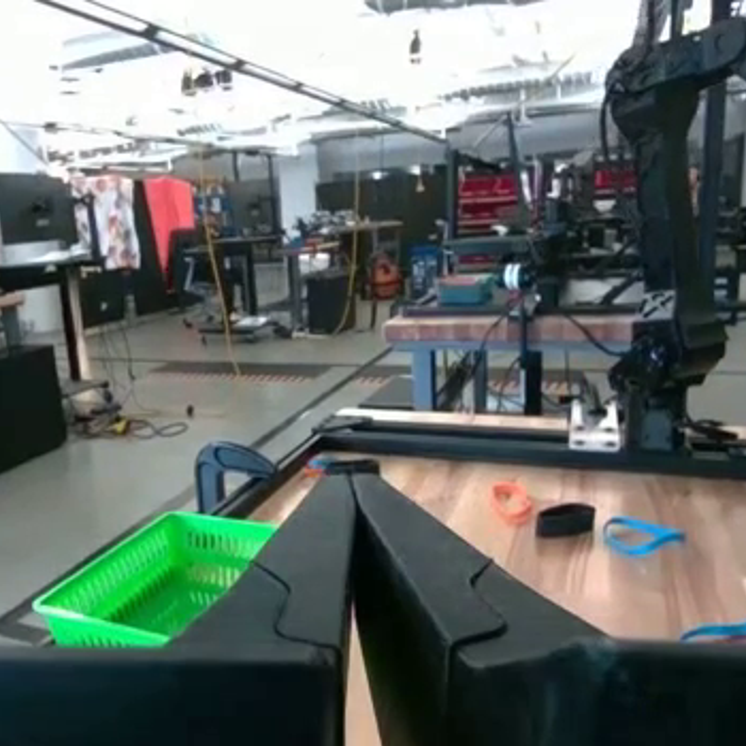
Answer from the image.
To reach the green basket at column 133, row 597, the hand has to go left.
Depth-wise, along the approach, the green basket at column 133, row 597 lies in front of the fingers by three hundred eighteen millimetres.
